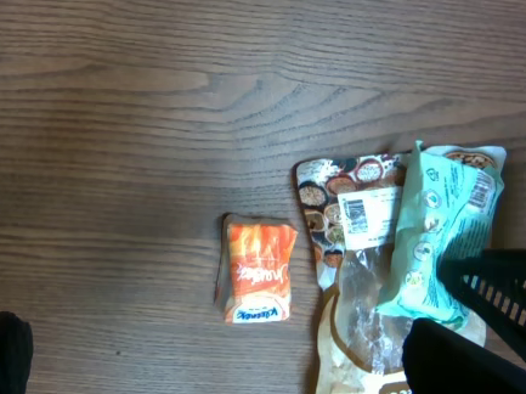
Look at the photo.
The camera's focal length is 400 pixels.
Q1. Does the direction the gripper faces take it within 5 cm of the barcode located at (354, 206)?
[a] No
[b] Yes
A1. a

Q2. how far from the teal snack bag located at (453, 184) are the gripper tips right now
[a] 112.8 cm
[b] 51.6 cm
[c] 10.8 cm
[d] 23.6 cm
A2. d

Q3. From the fingertips, how far forward (along the gripper axis) is the barcode located at (354, 206)?
[a] 36.9 cm
[b] 78.2 cm
[c] 17.5 cm
A3. c

